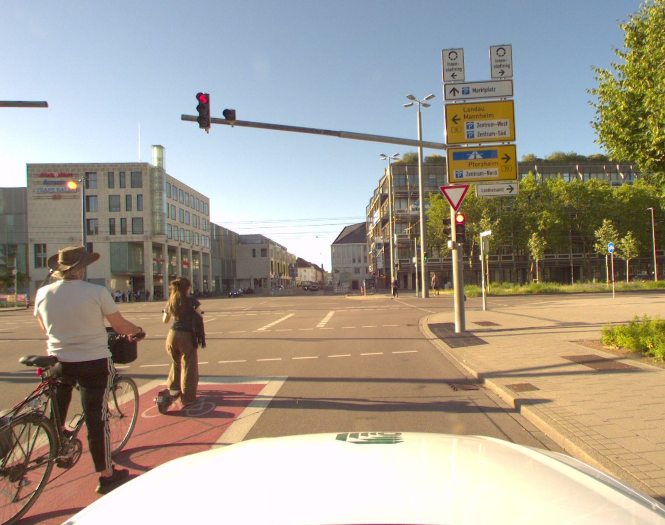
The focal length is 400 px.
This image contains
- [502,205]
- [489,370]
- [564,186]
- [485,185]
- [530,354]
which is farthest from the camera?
[502,205]

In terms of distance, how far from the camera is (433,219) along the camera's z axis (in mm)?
66549

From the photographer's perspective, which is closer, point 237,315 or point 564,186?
point 237,315

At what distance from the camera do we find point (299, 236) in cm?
3744

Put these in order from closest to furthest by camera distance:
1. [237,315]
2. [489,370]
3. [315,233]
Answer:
[489,370] < [237,315] < [315,233]

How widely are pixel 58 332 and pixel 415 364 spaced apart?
5476 millimetres

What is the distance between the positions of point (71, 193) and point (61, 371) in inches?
2859

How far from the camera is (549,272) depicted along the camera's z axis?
69667mm

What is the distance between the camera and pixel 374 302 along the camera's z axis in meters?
25.8

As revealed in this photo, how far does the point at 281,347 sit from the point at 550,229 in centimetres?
5395

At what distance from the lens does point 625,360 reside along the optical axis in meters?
6.05

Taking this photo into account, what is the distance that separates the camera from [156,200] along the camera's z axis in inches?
2564

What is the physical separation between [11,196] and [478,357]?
7700cm

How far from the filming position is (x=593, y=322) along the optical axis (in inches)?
443

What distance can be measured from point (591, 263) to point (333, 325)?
61730 mm

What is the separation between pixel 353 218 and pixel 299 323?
69.1ft

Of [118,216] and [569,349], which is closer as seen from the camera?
[569,349]

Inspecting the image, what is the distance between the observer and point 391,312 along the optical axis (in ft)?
60.6

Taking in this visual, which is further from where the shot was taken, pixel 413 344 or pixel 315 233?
pixel 315 233

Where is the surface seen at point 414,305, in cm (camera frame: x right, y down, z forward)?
(476, 242, 2254)

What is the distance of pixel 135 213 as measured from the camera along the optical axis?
64.5 metres

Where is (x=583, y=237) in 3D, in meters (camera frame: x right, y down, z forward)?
(43.27, -4.14, 66.28)

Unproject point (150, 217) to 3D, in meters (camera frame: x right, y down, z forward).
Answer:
(-27.75, -6.80, 65.46)
